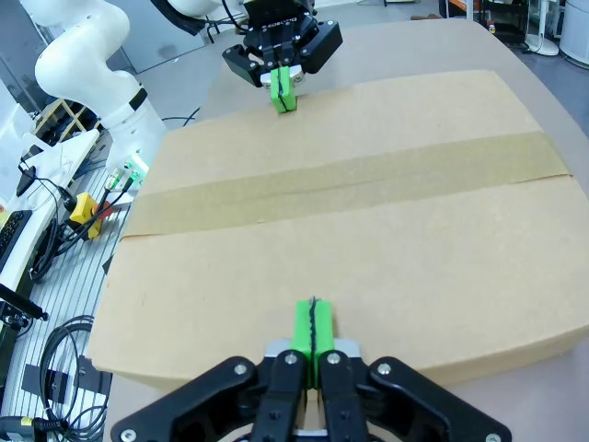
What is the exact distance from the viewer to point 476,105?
0.207m

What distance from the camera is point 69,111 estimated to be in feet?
6.965

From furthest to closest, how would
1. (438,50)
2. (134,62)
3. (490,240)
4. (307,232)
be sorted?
(134,62), (438,50), (307,232), (490,240)

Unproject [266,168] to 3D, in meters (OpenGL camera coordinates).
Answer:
(-0.014, 0.043, -0.231)

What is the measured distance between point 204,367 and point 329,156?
0.151m

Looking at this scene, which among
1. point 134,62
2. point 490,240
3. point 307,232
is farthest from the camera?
point 134,62

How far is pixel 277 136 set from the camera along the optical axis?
252 mm

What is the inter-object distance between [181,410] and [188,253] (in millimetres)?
136

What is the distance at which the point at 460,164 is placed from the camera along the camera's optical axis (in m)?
0.182

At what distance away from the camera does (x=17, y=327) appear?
57.1cm

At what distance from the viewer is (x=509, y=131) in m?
0.185

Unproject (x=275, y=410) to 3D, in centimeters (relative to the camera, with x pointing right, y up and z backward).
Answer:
(-0.3, -4.8, -8.1)

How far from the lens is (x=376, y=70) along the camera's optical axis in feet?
1.501

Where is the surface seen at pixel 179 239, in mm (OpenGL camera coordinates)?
(-72, -6, -217)

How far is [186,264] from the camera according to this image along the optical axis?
0.202 metres

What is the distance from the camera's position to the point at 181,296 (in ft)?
0.620

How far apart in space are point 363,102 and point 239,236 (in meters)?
0.142

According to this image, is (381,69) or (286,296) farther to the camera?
(381,69)

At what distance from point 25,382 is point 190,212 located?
617mm

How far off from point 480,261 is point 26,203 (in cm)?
104.6

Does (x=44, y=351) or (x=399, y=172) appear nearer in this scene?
(x=399, y=172)

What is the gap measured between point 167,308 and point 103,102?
1.724 feet

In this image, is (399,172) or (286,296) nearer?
(286,296)
